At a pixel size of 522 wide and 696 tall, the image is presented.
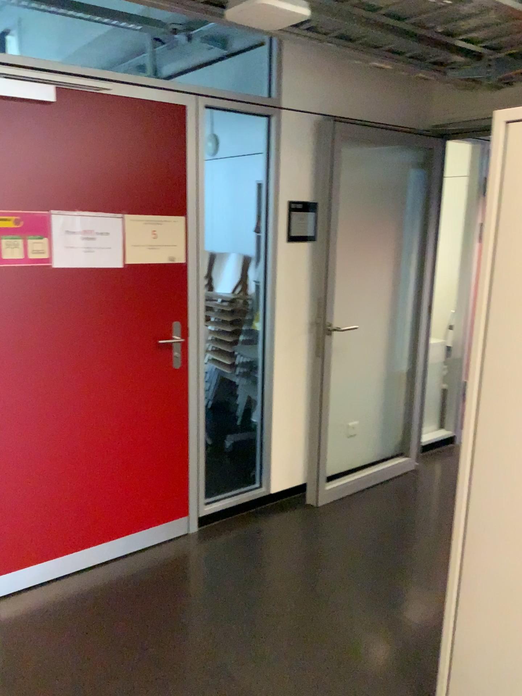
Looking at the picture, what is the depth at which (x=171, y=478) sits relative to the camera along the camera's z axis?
2.88 metres

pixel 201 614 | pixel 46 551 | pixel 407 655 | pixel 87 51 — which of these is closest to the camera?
pixel 407 655

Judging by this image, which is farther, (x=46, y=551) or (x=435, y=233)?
(x=435, y=233)

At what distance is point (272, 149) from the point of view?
2906 millimetres

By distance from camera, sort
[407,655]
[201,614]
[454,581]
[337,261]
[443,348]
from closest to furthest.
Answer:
[454,581] → [407,655] → [201,614] → [337,261] → [443,348]

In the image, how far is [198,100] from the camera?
2.60m

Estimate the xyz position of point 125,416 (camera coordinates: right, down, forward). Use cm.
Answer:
(-62, 35, 267)

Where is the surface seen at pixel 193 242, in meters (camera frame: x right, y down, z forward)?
(-0.31, -0.46, 2.70)

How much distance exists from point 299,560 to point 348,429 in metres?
0.97

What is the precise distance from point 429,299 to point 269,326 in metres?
1.23

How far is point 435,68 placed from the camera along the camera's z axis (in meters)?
2.72

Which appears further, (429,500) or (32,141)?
(429,500)

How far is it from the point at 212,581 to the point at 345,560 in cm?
65

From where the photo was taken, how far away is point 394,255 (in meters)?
3.53

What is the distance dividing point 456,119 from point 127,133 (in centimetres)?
204

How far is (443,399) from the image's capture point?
13.8 feet

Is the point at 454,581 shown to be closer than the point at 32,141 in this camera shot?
Yes

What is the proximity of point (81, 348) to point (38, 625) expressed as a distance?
1.12 m

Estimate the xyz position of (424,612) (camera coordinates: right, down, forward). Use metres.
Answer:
(0.69, 1.13, 2.42)

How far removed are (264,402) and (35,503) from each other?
1221mm

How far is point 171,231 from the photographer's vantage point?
264cm

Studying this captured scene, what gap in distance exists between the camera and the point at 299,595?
2.53 meters

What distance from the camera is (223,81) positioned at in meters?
4.81
